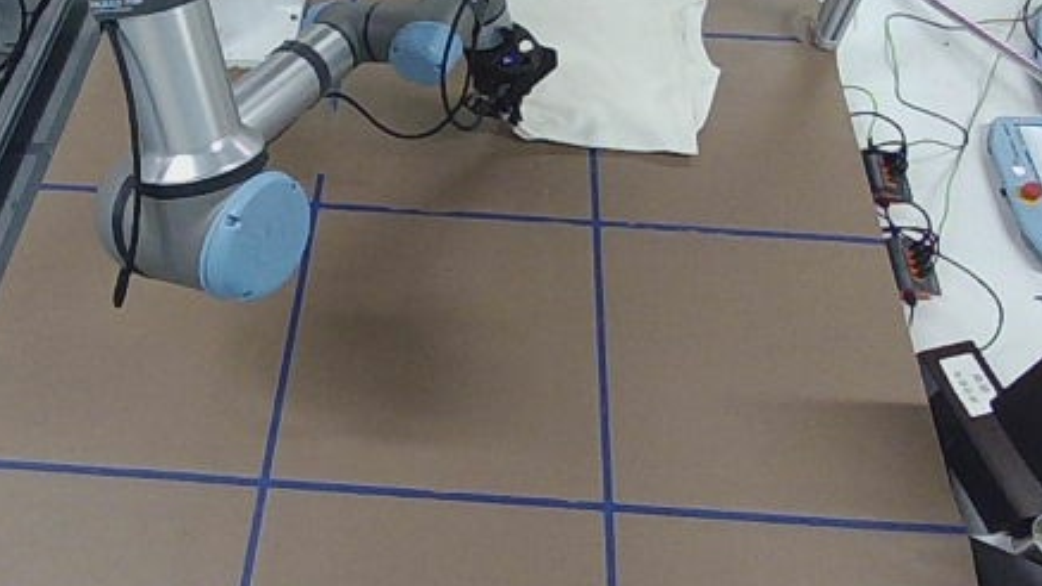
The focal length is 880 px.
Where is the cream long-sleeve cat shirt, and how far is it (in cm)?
(625, 32), 146.2 cm
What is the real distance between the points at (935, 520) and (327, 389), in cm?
72.0
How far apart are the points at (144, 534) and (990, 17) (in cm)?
169.2
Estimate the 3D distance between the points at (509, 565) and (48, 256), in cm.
73.5
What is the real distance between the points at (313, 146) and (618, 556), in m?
0.71
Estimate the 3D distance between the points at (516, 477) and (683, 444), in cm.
20.6
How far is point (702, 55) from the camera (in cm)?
143.9
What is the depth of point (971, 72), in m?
1.57
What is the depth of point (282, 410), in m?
1.08
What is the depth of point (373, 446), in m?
1.05
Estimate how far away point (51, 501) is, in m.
1.01
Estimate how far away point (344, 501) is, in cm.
101.2
